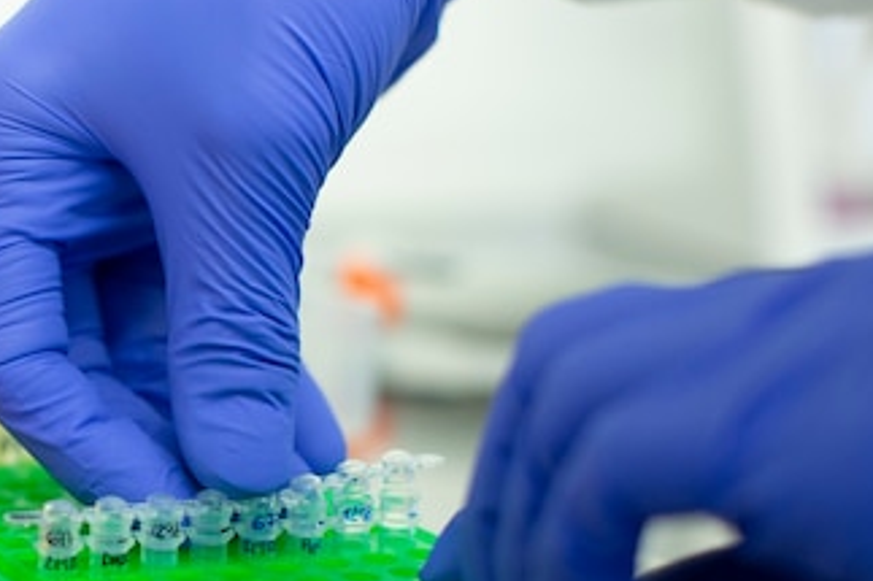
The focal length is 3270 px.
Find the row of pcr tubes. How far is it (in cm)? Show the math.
Pixel: (236, 517)
Edge pixels: (14, 522), (420, 495)
Size in the image = √((420 - 14)² + (522 - 495)²) = 407 px
Real size ≈ 7.3 cm
Distance from the camera = focal length × real size / size in the image = 3270 × 7.3 / 407 = 58.7 cm
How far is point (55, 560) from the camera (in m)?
0.57
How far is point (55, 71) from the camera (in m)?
0.64
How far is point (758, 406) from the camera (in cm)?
50.1
